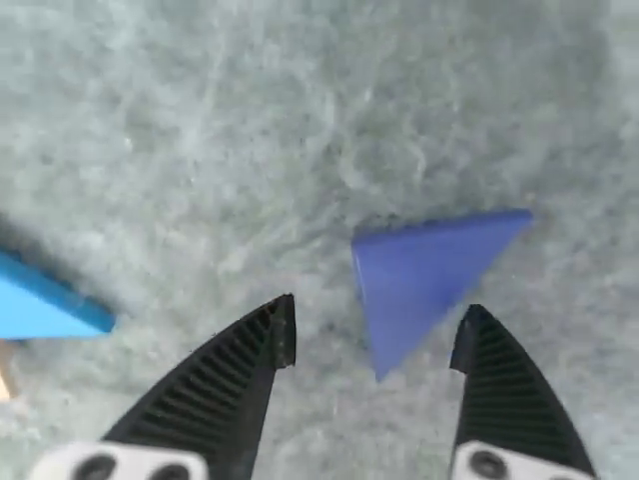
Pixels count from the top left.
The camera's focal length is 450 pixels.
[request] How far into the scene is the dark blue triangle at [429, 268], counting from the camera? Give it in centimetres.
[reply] It's roughly 12.8 cm from the lens.
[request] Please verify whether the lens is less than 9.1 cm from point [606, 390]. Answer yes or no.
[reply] no
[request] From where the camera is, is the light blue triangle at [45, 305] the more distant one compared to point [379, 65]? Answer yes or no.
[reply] yes
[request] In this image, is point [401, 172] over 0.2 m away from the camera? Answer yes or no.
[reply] no
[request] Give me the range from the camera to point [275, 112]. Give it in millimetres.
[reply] The camera is 121 mm from point [275, 112].
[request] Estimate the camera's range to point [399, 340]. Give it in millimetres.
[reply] Roughly 139 mm.
